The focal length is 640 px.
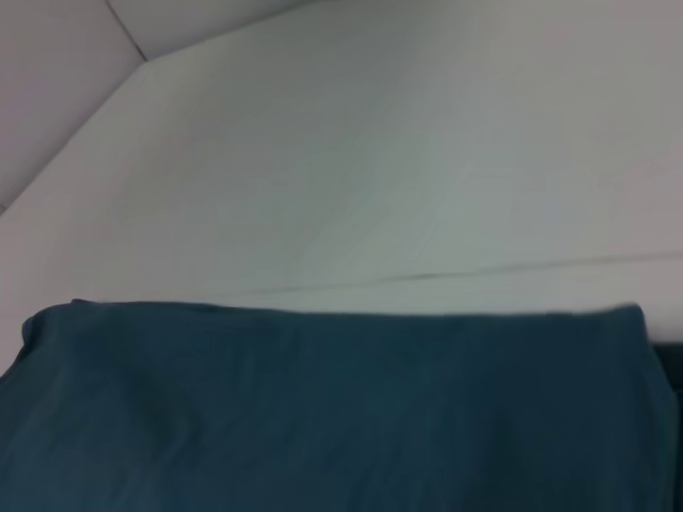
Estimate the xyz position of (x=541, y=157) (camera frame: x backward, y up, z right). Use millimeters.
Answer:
(-459, 71, 137)

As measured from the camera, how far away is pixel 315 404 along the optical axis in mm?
389

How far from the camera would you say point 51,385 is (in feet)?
1.771

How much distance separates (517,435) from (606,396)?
0.045 meters

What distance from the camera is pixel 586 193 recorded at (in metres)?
0.412

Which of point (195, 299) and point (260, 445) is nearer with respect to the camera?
point (260, 445)

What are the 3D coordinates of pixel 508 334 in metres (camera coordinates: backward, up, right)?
(-0.359, -0.042, 0.089)

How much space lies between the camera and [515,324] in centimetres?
36.1

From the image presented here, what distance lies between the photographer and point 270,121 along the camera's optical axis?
725mm

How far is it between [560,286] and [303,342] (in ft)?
0.555

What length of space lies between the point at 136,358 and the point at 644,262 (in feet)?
1.219

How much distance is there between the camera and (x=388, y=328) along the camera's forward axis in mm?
406

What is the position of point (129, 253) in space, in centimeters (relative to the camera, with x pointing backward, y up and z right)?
(-65.2, 0.5, -21.8)

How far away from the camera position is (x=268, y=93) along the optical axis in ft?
2.576

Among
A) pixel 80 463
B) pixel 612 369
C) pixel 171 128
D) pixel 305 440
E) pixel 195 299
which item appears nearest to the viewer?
pixel 612 369

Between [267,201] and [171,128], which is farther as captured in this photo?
[171,128]

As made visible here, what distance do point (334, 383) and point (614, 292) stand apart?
168 millimetres

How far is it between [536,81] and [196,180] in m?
0.363

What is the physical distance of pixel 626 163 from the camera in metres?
0.415

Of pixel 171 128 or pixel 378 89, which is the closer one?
pixel 378 89

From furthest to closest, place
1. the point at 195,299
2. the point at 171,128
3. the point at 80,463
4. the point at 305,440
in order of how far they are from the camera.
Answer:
the point at 171,128
the point at 195,299
the point at 80,463
the point at 305,440

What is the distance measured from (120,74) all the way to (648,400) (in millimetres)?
1053

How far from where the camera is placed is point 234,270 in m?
0.538
